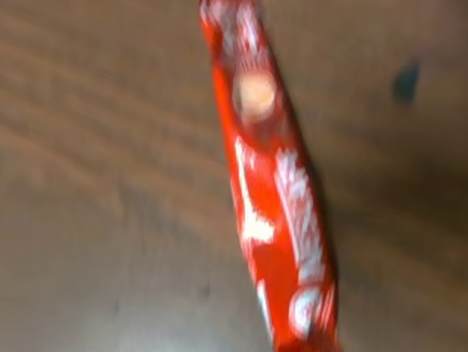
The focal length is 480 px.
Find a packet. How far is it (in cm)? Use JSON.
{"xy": [279, 222], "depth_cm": 17.3}
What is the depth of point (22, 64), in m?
0.213
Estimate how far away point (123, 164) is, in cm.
20.0
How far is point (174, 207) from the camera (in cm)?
19.4
